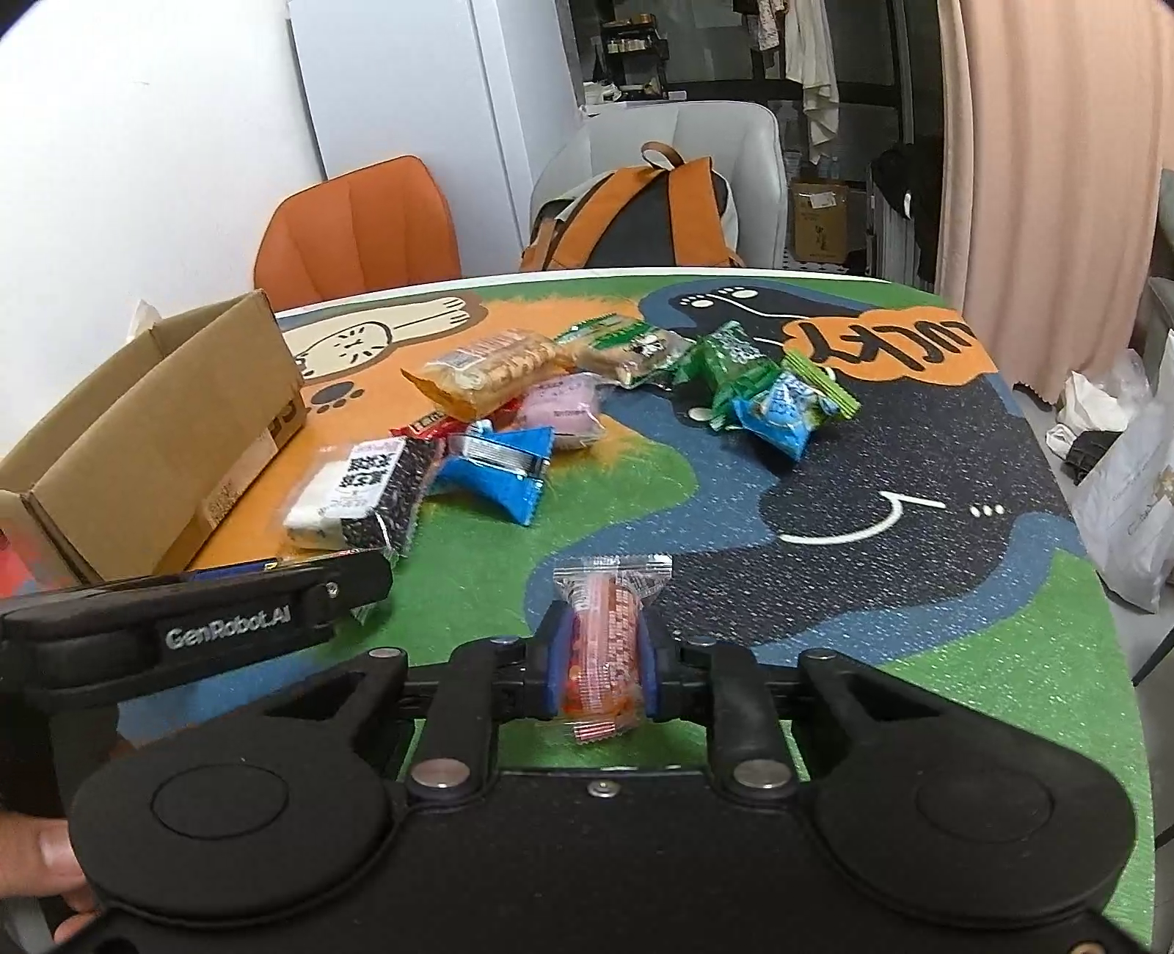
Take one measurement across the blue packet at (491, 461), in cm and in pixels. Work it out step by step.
Actual size ≈ 4.6 cm
Edges: (448, 447), (545, 479)
Size in the image = √((545 - 448)² + (479 - 447)²) = 102 px
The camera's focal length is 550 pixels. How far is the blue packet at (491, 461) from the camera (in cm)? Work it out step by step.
Depth = focal length · actual size / size in the image = 550 · 4.6 / 102 = 24.8 cm
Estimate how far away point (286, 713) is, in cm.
6.8
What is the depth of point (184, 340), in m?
0.312
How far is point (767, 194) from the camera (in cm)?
65.5
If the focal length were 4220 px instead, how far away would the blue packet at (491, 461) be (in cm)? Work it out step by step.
Depth = focal length · actual size / size in the image = 4220 · 4.6 / 102 = 190.3 cm
